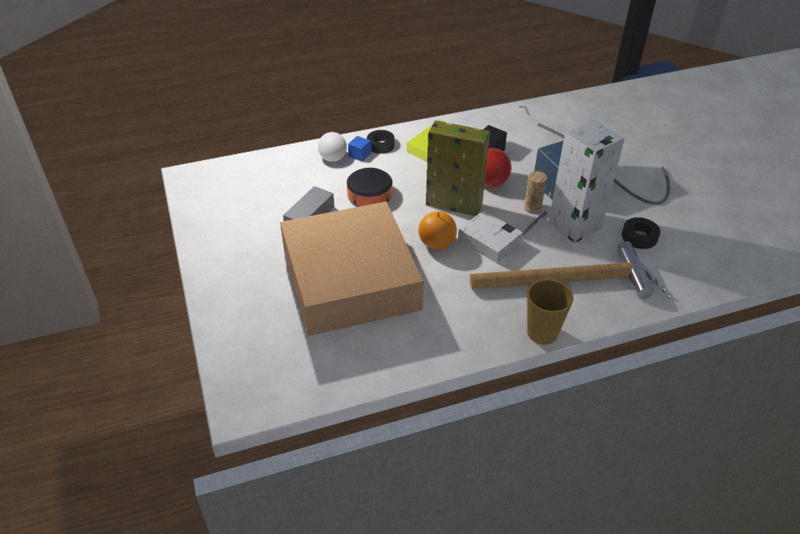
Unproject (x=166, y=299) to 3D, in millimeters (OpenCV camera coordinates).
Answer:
(-728, 100, 2337)

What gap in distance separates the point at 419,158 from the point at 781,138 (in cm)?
74.9

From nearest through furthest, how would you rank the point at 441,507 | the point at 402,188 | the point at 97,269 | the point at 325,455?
the point at 325,455, the point at 441,507, the point at 402,188, the point at 97,269

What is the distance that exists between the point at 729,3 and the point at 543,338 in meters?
2.81

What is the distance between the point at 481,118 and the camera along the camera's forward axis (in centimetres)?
158.9

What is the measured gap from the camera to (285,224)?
48.99 inches

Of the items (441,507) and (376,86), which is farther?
(376,86)

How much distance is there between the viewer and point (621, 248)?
1272 mm

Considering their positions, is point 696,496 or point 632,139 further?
point 632,139

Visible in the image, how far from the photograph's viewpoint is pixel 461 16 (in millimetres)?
3701

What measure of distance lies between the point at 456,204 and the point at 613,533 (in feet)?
2.01

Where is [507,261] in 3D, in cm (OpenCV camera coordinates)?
(18.4, -0.9, 127.9)

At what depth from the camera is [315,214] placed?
1.33 meters

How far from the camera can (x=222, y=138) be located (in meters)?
2.96

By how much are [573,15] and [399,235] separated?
2.89 m

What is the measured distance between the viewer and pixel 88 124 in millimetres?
3017

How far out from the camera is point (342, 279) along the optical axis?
1155 millimetres

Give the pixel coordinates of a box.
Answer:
[490, 236]
